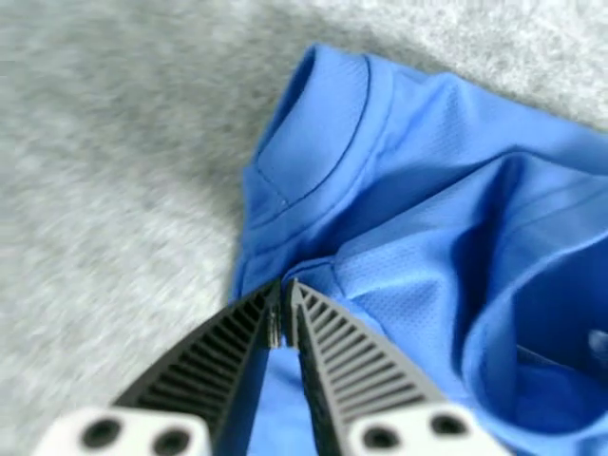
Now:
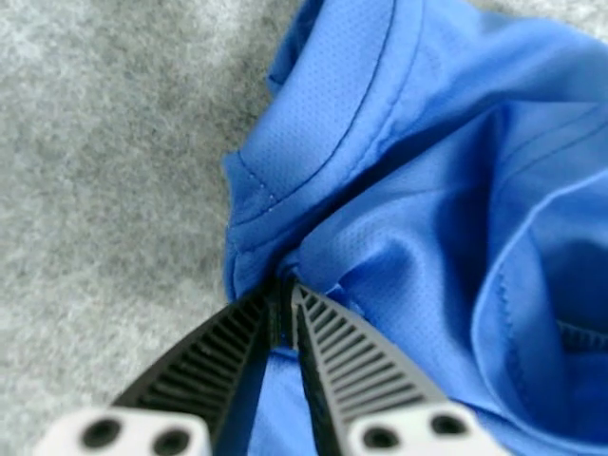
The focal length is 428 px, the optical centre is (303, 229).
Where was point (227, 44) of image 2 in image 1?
[196, 151]
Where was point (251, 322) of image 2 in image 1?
on the gripper
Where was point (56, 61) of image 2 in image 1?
[52, 171]
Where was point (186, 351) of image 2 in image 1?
on the gripper
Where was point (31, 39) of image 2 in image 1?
[29, 153]
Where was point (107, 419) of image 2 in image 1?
on the gripper
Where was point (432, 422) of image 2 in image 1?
on the gripper
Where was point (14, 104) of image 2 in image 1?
[21, 210]
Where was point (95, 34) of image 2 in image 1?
[83, 147]
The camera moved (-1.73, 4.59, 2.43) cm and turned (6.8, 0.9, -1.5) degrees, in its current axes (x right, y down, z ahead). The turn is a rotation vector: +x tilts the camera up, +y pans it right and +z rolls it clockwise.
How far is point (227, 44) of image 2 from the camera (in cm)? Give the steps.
Match in image 1: (196, 151)
Lens distortion: small
With the camera's turn undone = (196, 151) rotated by (-6.8, -0.9, 1.5) degrees = (192, 200)
Shift in y = 200 - 44 = 156 px
Pixels from centre = 200 - 229 = -29 px
Depth = (focal length × move down - pixels from centre × move ahead) / shift = (428 × 4.59 - (-29) × 2.43) / 156 = (1964.52 - (-70.47)) / 156 = 2034.99 / 156 = 13.0 cm
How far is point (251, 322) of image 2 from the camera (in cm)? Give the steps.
Match in image 1: it moves with the camera, so can't triangulate
Depth ≈ 10.9 cm
